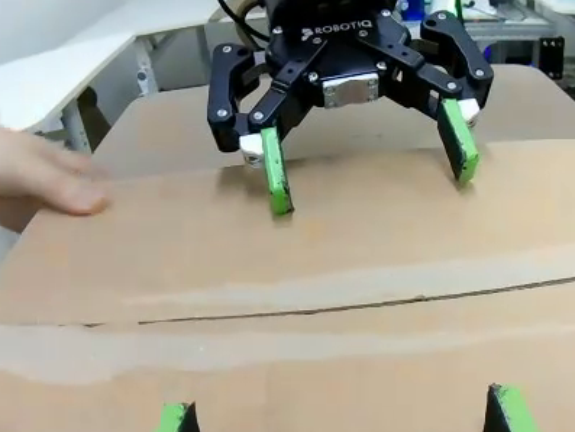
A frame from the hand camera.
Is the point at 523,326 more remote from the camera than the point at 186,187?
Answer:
no
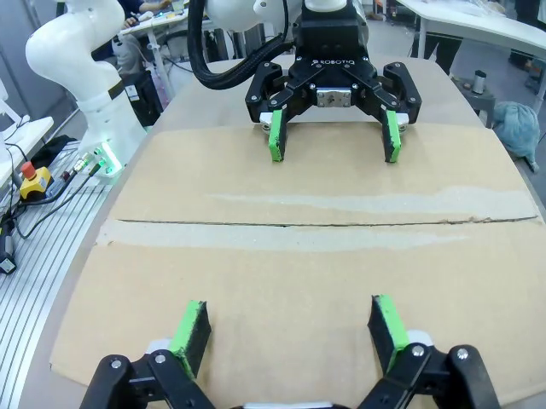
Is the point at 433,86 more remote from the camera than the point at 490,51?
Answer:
no
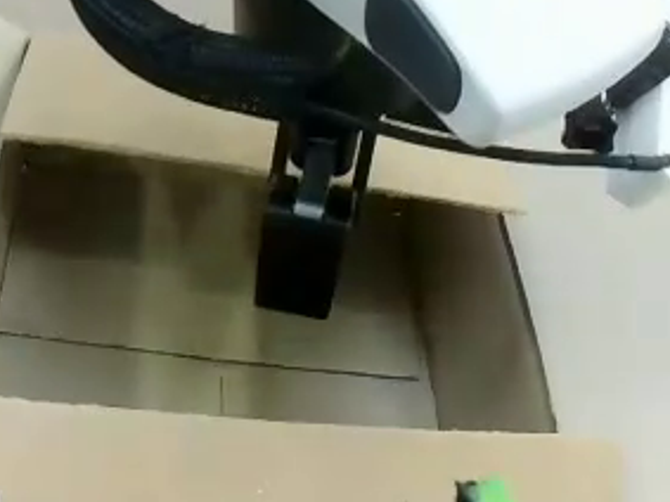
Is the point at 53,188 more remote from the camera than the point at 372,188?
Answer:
yes
